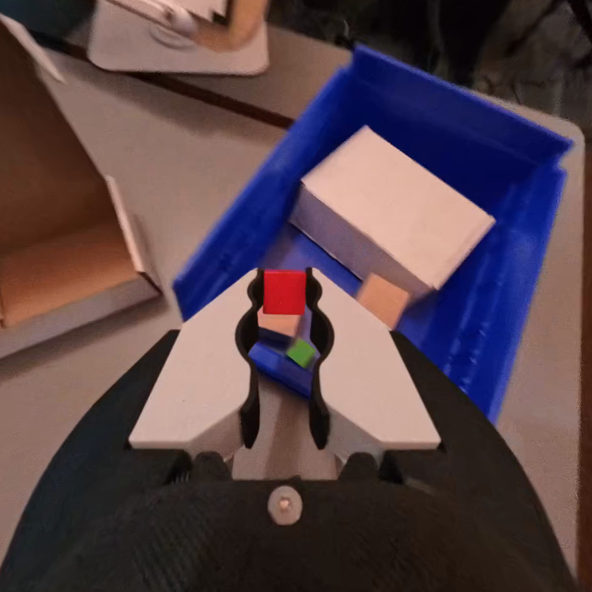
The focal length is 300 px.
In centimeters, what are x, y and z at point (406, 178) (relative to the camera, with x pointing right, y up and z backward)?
(10.6, 11.4, -29.2)

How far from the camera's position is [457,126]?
0.962 feet

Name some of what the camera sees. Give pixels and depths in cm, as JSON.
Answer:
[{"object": "shut white mailer", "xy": [390, 204], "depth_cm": 27.9}, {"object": "red cube", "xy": [283, 291], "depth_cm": 13.4}, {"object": "green cube", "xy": [300, 353], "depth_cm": 25.9}, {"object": "blue bin", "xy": [429, 123], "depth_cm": 30.2}, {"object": "open mailer", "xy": [26, 250], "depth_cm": 27.8}]

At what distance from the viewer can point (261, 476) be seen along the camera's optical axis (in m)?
0.25

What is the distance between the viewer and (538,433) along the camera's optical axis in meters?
0.29

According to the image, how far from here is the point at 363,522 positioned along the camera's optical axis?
0.05 m

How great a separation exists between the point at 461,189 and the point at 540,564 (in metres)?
0.37

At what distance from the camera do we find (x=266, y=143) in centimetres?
36.1

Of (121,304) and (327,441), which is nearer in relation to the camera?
(327,441)

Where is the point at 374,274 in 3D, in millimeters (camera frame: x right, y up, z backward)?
(70, 20, -271)

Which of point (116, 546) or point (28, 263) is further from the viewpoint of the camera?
point (28, 263)

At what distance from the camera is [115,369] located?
0.846ft

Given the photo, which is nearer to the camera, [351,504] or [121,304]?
[351,504]

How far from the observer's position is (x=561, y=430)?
290 mm

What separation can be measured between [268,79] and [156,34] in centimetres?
15.9

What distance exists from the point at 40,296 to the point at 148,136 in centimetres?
21.2

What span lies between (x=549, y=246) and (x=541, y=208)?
0.476 feet

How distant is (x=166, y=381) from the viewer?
7.5cm
